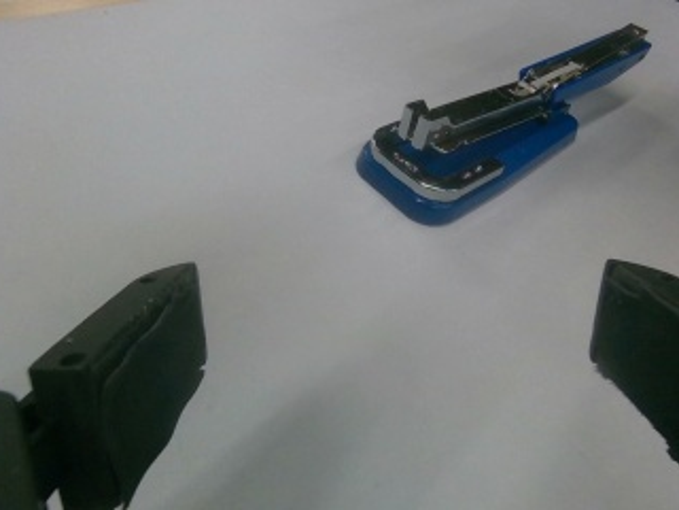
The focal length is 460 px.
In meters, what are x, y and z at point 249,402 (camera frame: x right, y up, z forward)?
(-0.028, -0.047, 0.146)

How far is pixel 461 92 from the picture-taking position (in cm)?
28.8

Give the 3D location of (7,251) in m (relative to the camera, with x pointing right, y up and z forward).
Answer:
(-0.123, 0.001, 0.174)

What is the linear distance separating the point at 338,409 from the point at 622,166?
217 millimetres

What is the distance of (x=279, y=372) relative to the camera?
0.505 ft

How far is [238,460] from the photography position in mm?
135

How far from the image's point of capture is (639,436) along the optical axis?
0.497ft

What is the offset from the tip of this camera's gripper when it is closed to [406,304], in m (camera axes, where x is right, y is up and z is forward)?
(0.013, -0.012, 0.064)

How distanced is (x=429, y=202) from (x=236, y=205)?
8.5 cm

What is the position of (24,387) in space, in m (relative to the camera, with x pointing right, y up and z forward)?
(-0.096, -0.040, 0.142)

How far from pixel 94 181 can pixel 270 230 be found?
0.08 metres

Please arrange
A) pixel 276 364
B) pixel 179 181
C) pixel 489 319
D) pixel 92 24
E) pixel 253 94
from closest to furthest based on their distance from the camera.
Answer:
pixel 276 364
pixel 489 319
pixel 179 181
pixel 253 94
pixel 92 24

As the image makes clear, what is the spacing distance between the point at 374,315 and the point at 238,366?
5.2 cm

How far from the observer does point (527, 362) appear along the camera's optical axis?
0.17m

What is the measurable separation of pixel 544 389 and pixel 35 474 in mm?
153

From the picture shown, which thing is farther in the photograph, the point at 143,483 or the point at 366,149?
the point at 366,149

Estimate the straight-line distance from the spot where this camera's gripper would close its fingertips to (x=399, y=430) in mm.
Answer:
58

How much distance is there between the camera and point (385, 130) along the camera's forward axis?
22.2 centimetres

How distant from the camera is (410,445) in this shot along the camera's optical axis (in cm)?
14.3

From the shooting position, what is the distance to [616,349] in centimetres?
8.4

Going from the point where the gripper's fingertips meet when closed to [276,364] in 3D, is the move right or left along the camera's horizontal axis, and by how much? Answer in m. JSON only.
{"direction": "left", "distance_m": 0.034}

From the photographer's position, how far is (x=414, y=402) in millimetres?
152

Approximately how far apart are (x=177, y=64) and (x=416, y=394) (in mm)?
230

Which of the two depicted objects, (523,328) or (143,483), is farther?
(523,328)

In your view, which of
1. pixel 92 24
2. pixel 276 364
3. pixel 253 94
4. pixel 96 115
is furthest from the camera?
pixel 92 24

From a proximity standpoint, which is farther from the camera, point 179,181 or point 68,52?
point 68,52

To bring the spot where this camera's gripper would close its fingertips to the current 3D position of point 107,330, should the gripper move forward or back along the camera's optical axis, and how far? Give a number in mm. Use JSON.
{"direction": "back", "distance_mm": 44}
